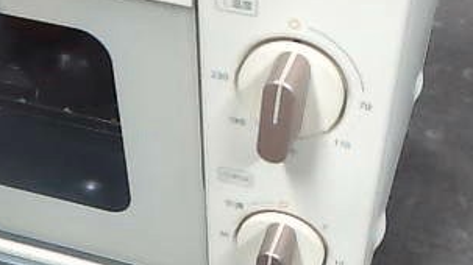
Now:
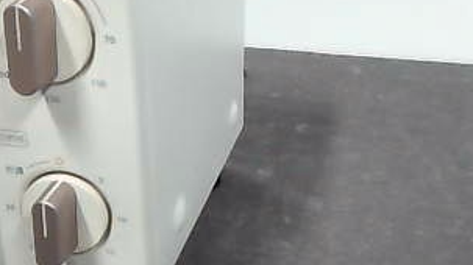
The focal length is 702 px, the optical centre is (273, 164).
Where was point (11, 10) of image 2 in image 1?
[274, 86]
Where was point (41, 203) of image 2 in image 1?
[267, 254]
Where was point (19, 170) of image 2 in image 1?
[239, 205]
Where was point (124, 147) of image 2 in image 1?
[356, 202]
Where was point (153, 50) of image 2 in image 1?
[399, 101]
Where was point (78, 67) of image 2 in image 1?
[324, 126]
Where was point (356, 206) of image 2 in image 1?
out of view
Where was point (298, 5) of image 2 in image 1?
out of view
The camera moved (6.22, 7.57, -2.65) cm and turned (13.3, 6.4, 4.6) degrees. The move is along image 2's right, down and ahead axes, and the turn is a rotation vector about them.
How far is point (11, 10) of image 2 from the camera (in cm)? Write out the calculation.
In image 1: (274, 86)
Lens distortion: small
Without the rotation = (274, 86) rotated by (-13.3, -6.4, -4.6) degrees = (195, 253)
Shift in y = 253 − 10 = 243 px
Pixels from centre = 253 − 164 = 89 px
Depth = (focal length × move down − pixels from centre × move ahead) ÷ shift = (702 × 7.57 − 89 × (-2.65)) ÷ 243 = (5314.14 − (-235.85)) ÷ 243 = 5549.99 ÷ 243 = 22.8 cm
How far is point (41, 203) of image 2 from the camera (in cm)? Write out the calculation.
In image 1: (267, 254)
Lens distortion: small
Without the rotation = (267, 254) rotated by (-13.3, -6.4, -4.6) degrees = (200, 433)
Shift in y = 433 − 203 = 230 px
Pixels from centre = 433 − 164 = 269 px
Depth = (focal length × move down − pixels from centre × move ahead) ÷ shift = (702 × 7.57 − 269 × (-2.65)) ÷ 230 = (5314.14 − (-712.85)) ÷ 230 = 6026.99 ÷ 230 = 26.2 cm
